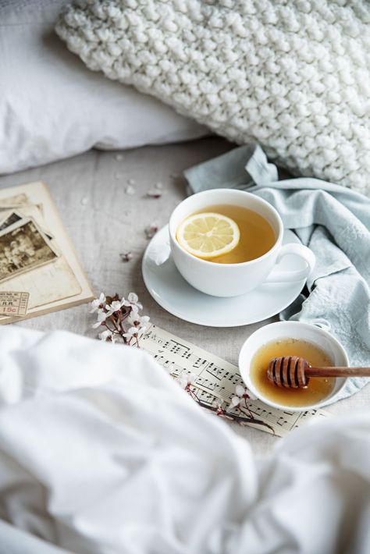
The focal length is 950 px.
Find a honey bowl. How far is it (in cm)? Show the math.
Location: (292, 346)
Edges: (239, 355), (346, 378)
Apparent size = sqrt((346 - 239)^2 + (378 - 355)^2) = 109 px
Actual size ≈ 9.6 cm
Depth = focal length * actual size / apparent size = 950 * 9.6 / 109 = 83.7 cm
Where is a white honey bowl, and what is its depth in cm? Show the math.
Location: (300, 335)
Edges: (240, 352), (348, 360)
Apparent size = sqrt((348 - 240)^2 + (360 - 352)^2) = 108 px
Actual size ≈ 9.5 cm
Depth = focal length * actual size / apparent size = 950 * 9.5 / 108 = 83.6 cm
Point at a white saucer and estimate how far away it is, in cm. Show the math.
Location: (215, 305)
Edges: (145, 283), (293, 299)
Apparent size = sqrt((293 - 145)^2 + (299 - 283)^2) = 149 px
Actual size ≈ 14.0 cm
Depth = focal length * actual size / apparent size = 950 * 14.0 / 149 = 89.3 cm
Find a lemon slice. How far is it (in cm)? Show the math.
Location: (208, 235)
Edges: (176, 235), (240, 235)
Apparent size = 240 - 176 = 64 px
Actual size ≈ 5.9 cm
Depth = focal length * actual size / apparent size = 950 * 5.9 / 64 = 87.6 cm
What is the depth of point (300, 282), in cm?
89.7
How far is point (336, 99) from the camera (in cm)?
93.6
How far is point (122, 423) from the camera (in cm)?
68.8
